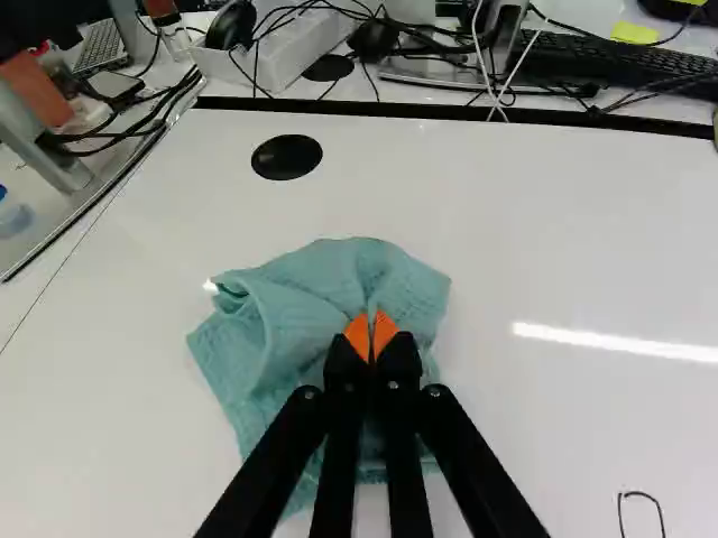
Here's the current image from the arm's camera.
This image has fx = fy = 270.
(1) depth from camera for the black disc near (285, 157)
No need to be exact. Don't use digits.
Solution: Three hundred twenty-eight millimetres.
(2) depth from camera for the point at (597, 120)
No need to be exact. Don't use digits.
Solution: Three hundred forty-seven millimetres.
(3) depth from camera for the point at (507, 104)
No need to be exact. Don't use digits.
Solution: Three hundred forty-eight millimetres.
